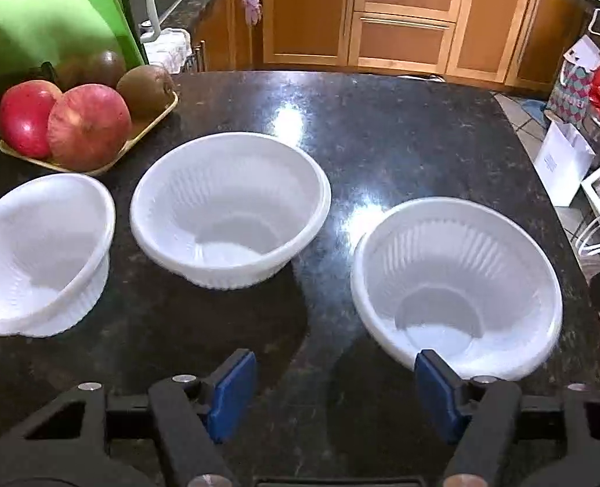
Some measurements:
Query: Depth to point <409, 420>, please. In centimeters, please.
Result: 22.6 cm
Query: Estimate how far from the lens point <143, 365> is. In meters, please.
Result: 0.249 m
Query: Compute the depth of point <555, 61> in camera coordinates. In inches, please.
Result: 82.5 in
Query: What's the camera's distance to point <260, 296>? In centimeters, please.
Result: 28.3 cm
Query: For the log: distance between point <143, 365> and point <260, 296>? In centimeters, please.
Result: 8.9 cm
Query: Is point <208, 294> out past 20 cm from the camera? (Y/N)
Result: Y
